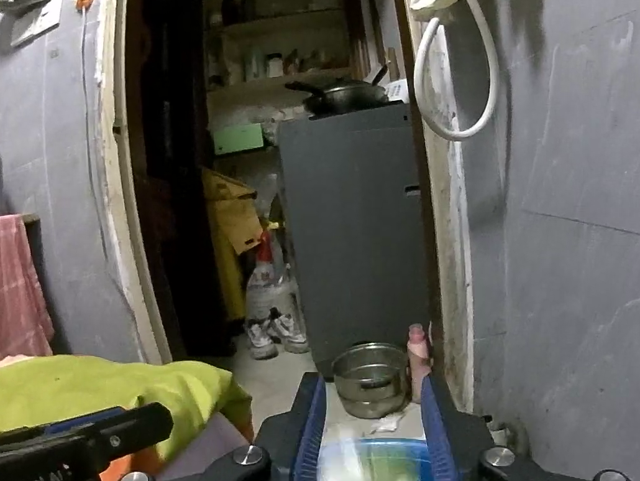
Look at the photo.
Question: Give your best guess for how wide the steel pot seen at (369, 373) is. (in centimeters) Leave out the unit.
Answer: 20.7

